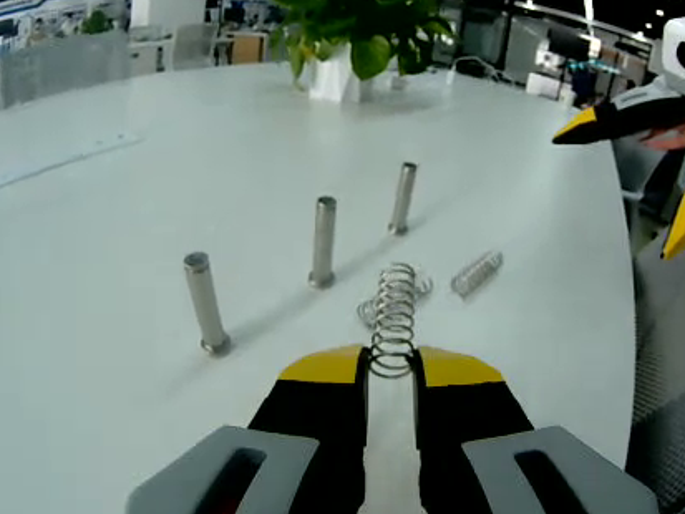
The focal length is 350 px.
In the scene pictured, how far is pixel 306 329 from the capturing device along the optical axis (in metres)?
0.195

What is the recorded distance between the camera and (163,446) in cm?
12.5

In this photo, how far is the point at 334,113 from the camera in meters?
0.579

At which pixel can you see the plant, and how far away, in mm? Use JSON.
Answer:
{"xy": [355, 15], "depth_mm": 500}

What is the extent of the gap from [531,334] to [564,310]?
0.142 ft

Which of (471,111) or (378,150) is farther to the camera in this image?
(471,111)

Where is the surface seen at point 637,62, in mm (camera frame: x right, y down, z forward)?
(4895, -3035, 3591)

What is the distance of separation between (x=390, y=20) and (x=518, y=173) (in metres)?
0.354

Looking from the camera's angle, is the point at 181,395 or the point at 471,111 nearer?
the point at 181,395

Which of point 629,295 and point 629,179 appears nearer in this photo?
point 629,295

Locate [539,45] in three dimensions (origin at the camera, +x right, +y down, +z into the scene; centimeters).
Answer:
(331.9, -349.2, 445.2)

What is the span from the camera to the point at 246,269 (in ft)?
0.755

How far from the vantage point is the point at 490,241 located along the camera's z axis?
283 millimetres

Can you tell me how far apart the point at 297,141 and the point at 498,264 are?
1.007 ft

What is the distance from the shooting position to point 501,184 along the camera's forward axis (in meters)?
0.387

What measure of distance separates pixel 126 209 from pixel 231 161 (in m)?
0.139

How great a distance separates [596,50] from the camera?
152.81 inches

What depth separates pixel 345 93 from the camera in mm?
641
